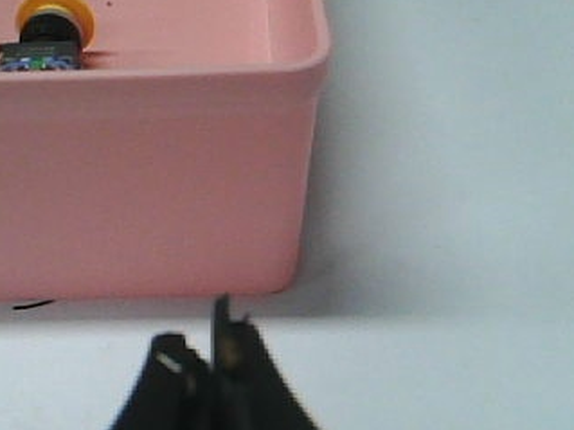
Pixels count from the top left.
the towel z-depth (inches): can't see any towel
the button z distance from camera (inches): 15.6
